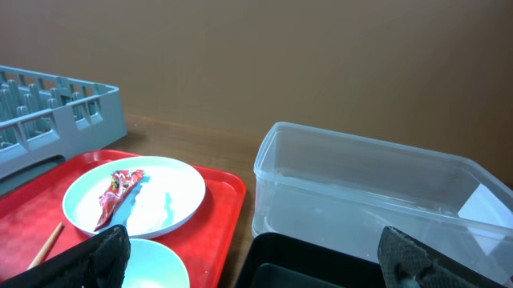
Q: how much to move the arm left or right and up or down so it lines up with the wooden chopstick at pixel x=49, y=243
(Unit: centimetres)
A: left 23.3 cm; down 15.3 cm
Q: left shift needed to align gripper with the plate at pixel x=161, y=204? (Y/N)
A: Y
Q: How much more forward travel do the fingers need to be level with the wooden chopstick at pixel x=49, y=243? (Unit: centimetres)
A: ~14.4 cm
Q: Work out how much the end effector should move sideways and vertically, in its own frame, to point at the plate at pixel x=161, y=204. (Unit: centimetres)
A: left 13.3 cm; down 16.2 cm
